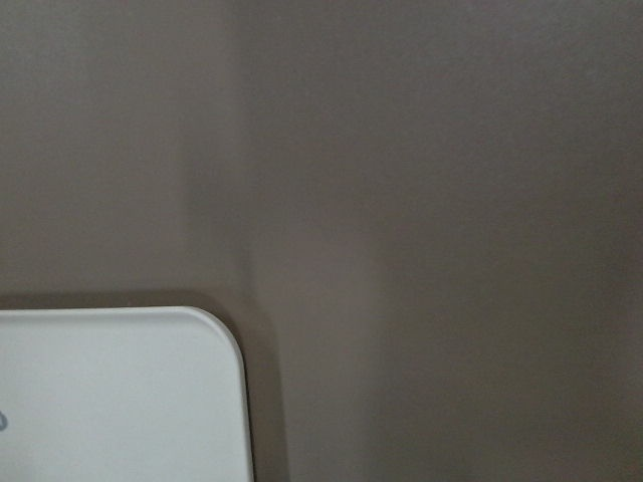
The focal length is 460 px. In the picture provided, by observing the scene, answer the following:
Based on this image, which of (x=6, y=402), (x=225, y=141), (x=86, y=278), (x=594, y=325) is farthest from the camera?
(x=6, y=402)

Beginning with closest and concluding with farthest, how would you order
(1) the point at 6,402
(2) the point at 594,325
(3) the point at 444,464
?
(2) the point at 594,325
(3) the point at 444,464
(1) the point at 6,402

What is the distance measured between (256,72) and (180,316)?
137 millimetres

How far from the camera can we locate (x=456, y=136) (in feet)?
0.69

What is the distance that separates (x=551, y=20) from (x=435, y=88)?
0.05 meters

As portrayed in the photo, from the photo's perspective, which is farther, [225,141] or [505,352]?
[225,141]

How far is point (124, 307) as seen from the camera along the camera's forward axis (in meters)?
0.27

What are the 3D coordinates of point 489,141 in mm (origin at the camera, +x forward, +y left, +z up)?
(206, -74, 44)

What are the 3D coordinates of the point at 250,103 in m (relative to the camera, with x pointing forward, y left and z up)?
(0.240, 0.037, 0.070)

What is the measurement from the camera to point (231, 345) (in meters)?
0.25

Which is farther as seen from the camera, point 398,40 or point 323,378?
point 323,378

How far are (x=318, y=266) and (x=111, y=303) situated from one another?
0.13m

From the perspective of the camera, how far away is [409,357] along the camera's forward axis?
226 mm

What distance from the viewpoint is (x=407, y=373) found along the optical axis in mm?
226

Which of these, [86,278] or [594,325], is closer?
[594,325]

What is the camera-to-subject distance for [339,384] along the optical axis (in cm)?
23.8

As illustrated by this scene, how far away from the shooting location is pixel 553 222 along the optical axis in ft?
0.66

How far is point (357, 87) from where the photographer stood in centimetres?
22.2

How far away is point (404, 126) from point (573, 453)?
166 millimetres

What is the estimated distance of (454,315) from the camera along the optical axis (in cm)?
21.7

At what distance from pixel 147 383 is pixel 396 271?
0.16 metres

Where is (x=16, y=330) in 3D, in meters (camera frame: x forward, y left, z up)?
(0.296, 0.196, -0.058)

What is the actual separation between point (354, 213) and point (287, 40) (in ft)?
0.30
